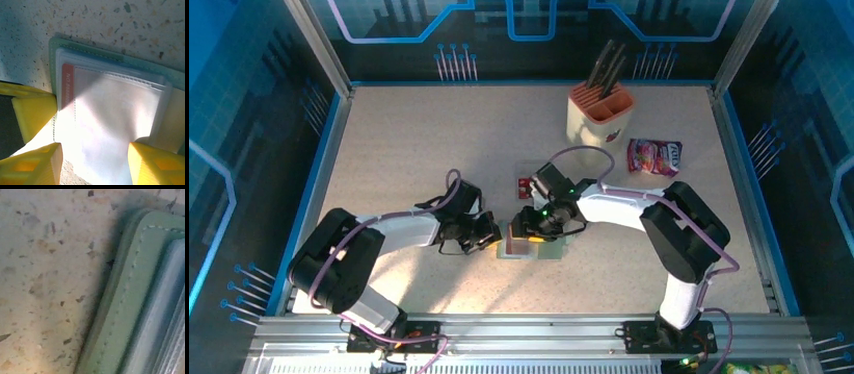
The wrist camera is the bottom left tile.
How far from the camera would you say the grey-green card holder at pixel <130, 284> is? Roughly is fine. Spell it out.
=> Eight centimetres.
Guess how far pixel <26, 253> is from the lens. Roughly is fine. Spell it out.
=> Seven centimetres.
Could you estimate how far pixel <158, 267> is from the camera? Roughly is fine. Spell it out.
=> Eight centimetres.
How far does pixel <94, 313> lie from the point of view of this shot? Roughly is fine. Spell it out.
=> Eight centimetres.
